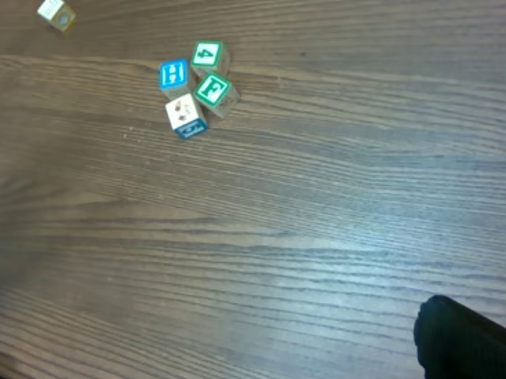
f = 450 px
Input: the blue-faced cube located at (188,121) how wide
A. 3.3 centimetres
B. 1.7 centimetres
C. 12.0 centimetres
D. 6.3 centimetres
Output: A
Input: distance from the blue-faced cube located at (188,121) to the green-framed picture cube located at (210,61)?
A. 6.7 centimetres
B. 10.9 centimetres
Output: A
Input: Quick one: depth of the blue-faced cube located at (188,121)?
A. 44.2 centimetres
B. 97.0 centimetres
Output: A
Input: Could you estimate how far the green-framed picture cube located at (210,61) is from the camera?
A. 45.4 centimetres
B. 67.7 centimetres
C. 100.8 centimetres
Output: A
